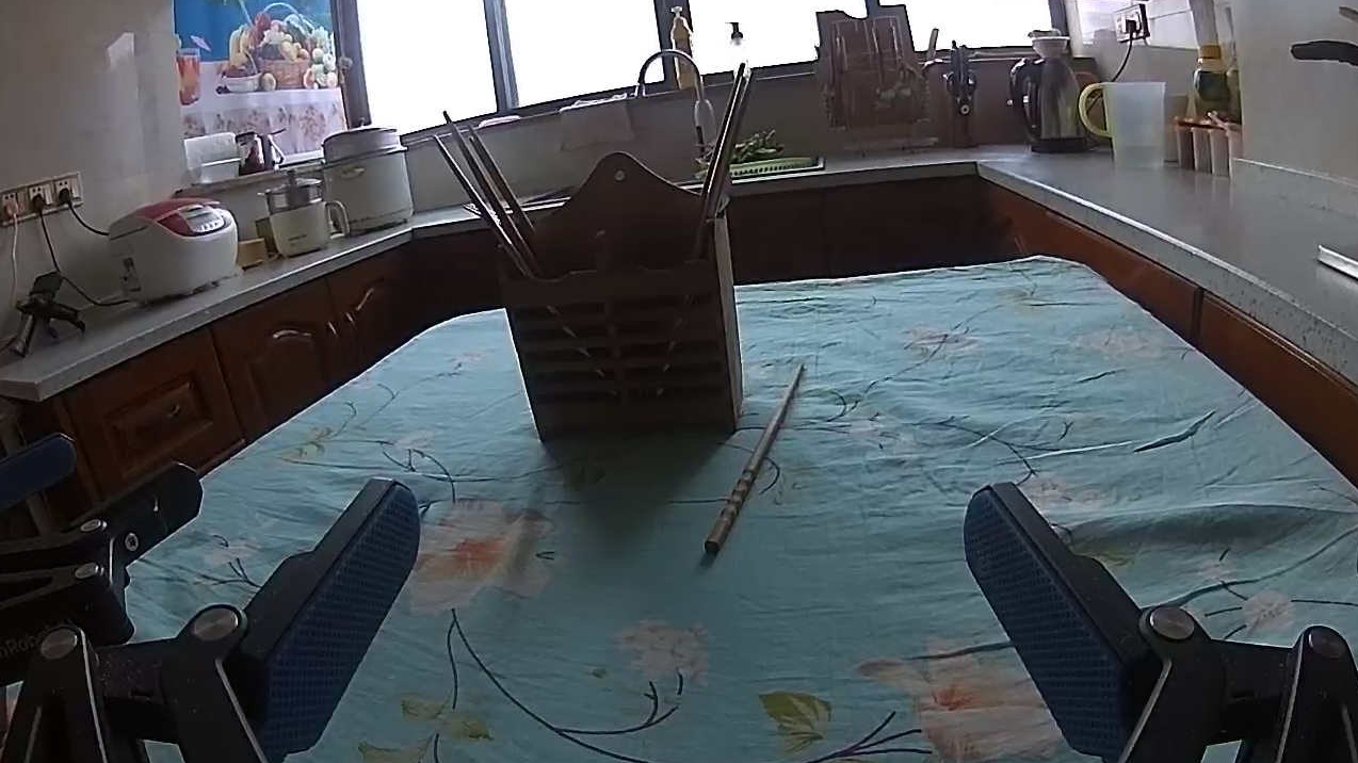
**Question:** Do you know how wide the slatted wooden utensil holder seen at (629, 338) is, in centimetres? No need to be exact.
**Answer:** 15 centimetres

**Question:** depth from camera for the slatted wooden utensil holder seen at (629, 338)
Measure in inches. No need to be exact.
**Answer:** 17 inches

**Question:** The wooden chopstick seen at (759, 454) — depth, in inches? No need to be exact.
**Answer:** 15 inches

